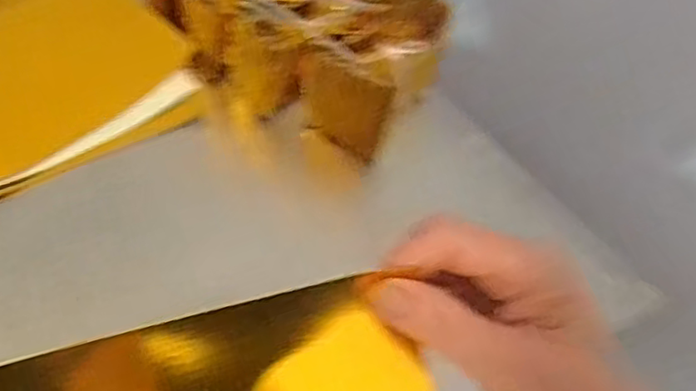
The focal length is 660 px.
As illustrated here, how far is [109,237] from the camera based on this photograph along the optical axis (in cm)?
43.8

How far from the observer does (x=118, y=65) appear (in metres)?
0.658

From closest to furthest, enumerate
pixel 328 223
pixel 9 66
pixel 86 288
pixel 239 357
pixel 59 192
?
pixel 239 357, pixel 86 288, pixel 59 192, pixel 328 223, pixel 9 66

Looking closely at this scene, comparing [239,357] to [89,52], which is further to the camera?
[89,52]

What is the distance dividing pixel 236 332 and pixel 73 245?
14.3 cm

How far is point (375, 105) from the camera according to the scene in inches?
18.16

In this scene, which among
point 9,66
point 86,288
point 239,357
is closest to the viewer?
point 239,357

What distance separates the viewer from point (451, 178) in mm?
504

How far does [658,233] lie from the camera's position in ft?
2.559

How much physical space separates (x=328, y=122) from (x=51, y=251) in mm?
222

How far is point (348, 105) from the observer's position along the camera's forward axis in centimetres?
47.8

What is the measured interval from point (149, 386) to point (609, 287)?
0.314 metres

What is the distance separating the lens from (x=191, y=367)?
1.186 feet

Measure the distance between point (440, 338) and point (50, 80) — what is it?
52.3 cm

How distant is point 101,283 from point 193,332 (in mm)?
87

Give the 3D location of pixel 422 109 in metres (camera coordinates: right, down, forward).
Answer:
(0.051, -0.064, 0.524)

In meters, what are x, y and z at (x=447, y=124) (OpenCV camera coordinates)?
(0.069, -0.053, 0.524)

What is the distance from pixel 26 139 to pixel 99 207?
0.830 ft

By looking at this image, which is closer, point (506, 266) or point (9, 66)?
point (506, 266)

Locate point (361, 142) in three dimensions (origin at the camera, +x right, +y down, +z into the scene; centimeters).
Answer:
(0.7, -3.8, 48.6)

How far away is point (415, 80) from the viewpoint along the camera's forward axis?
0.524m

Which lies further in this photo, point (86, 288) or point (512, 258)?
point (86, 288)

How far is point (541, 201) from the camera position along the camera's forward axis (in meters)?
0.499
